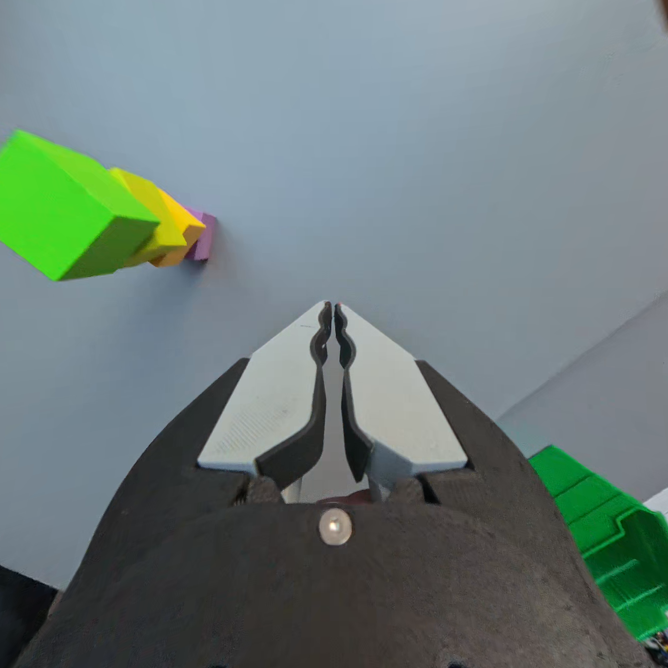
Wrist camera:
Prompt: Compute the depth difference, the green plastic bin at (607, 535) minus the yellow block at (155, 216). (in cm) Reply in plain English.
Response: Seen from the camera, the green plastic bin at (607, 535) lies further off than the yellow block at (155, 216) by about 15.4 cm.

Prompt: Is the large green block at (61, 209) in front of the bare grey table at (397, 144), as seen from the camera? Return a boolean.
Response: True

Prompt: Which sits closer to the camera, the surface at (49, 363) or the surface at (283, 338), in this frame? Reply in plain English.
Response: Weighing the surface at (49, 363) against the surface at (283, 338) for camera distance, the nearer is the surface at (283, 338).

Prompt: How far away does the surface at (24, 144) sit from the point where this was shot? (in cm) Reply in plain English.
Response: The surface at (24, 144) sits 6.6 cm from the camera.

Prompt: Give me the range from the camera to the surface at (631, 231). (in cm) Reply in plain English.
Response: The camera's distance to the surface at (631, 231) comes out to 20.0 cm.

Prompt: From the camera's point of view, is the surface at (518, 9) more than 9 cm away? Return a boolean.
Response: True

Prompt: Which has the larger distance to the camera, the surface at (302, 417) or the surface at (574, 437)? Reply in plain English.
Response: Of the surface at (302, 417) and the surface at (574, 437), the one with the larger depth is the surface at (574, 437).

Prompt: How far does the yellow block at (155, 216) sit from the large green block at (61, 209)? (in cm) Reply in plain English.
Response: From the large green block at (61, 209) to the yellow block at (155, 216) it is 2.6 cm.

